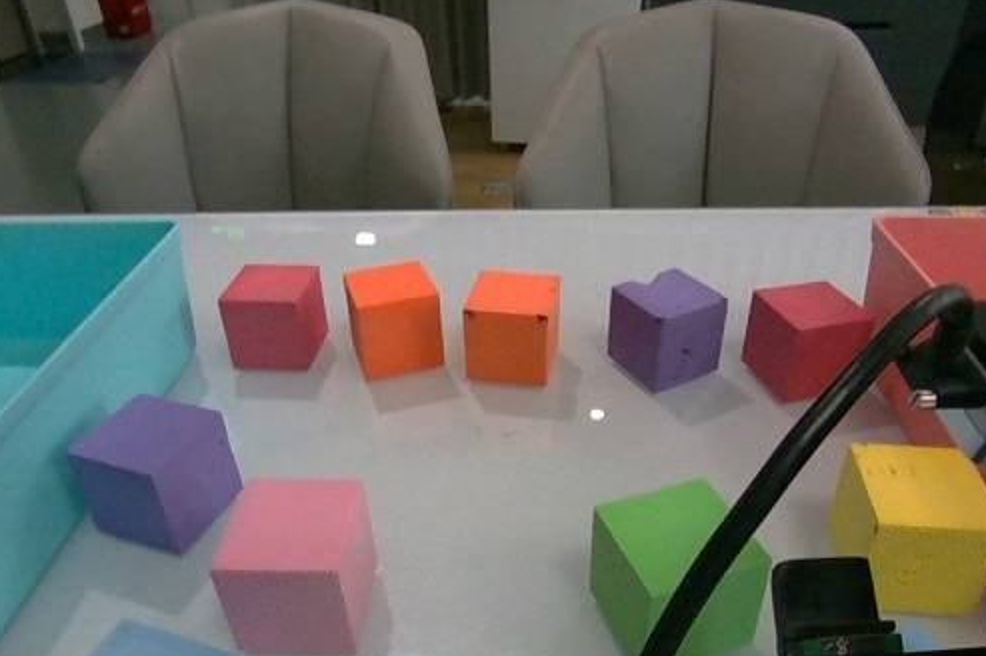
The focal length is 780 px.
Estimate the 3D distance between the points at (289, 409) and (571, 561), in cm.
25.4
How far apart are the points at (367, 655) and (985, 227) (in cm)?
82.0
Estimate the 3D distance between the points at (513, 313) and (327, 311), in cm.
15.3
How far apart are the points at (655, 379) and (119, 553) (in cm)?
35.9
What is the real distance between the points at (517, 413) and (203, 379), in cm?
23.9
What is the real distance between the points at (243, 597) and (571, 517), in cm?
21.8
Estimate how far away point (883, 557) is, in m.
0.38
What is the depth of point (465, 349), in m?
0.57
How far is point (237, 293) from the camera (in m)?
0.56
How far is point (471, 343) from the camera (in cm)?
55.8
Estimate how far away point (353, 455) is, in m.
0.54
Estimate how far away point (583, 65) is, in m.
0.99
